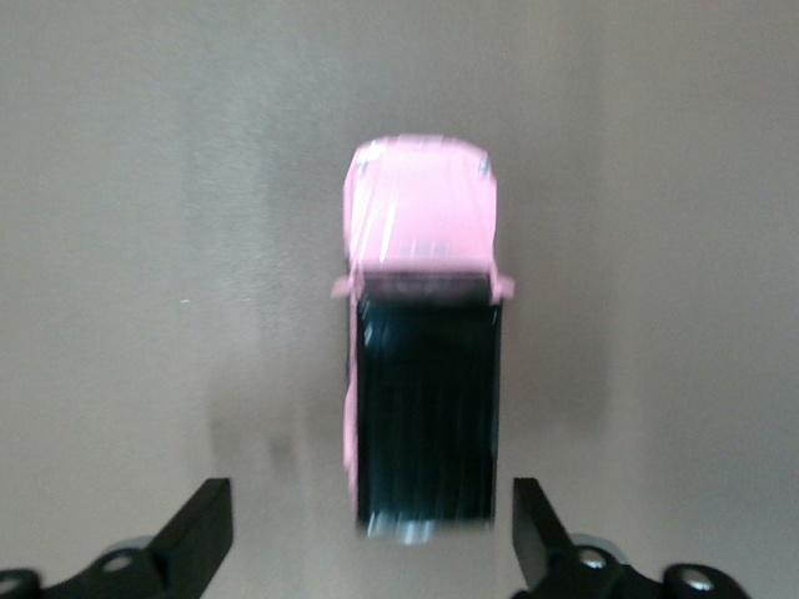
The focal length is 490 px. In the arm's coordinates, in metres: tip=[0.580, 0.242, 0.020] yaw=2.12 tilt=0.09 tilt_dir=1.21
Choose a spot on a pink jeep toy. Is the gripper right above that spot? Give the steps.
Pink jeep toy: pixel (426, 290)
Where the gripper would land: (372, 487)
Offset right in the picture ≈ 0.016 m
Offset up in the picture ≈ 0.071 m
Picture right, in the arm's axes = (cos(yaw), sin(yaw)) = (cos(2.12), sin(2.12)) = (-0.522, 0.853)
Picture up, in the arm's axes = (-sin(yaw), cos(yaw)) = (-0.853, -0.522)
Move = offset right * picture right + offset up * picture up = 0.016 * (-0.522, 0.853) + 0.071 * (-0.853, -0.522) = (-0.069, -0.023) m
Target = tip + move = (0.580, 0.242) + (-0.069, -0.023) = (0.511, 0.219) m
Length of the move = sqrt((-0.069)^2 + (-0.023)^2) = 0.073 m
Lined up (within 0.02 m)? 0.073 >= 0.02, so no
